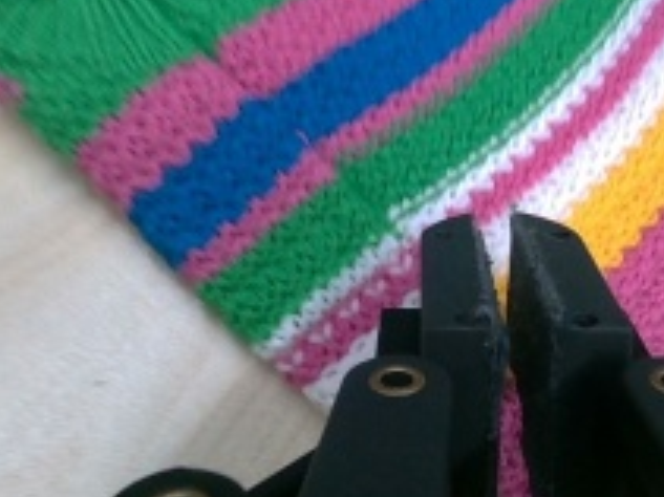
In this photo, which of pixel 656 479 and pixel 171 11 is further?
pixel 171 11

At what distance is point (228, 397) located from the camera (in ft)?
0.38

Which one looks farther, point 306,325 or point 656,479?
point 306,325

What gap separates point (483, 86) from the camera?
139 millimetres

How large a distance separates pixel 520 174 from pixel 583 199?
13mm

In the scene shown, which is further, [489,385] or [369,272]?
[369,272]

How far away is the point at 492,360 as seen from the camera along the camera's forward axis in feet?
0.24

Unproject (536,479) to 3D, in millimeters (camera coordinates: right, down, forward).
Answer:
(25, 28, 80)

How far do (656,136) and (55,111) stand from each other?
11.8 cm

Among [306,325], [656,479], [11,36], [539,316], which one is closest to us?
[656,479]

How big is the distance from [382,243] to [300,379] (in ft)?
0.09

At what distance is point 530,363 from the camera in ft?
0.27

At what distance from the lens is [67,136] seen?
131 millimetres

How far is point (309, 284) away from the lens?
0.12 m

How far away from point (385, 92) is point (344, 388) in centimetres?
8.1

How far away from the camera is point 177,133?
5.08 inches

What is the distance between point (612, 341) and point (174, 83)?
0.10 m

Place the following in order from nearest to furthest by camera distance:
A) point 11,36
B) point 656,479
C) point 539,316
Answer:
point 656,479 < point 539,316 < point 11,36

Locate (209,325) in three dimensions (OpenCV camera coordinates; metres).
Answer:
(-0.020, 0.013, 0.122)

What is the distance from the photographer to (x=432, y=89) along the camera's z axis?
137mm

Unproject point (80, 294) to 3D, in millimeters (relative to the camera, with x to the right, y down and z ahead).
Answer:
(-42, 8, 123)

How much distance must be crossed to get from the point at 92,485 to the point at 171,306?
0.098ft

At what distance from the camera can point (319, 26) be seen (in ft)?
0.46
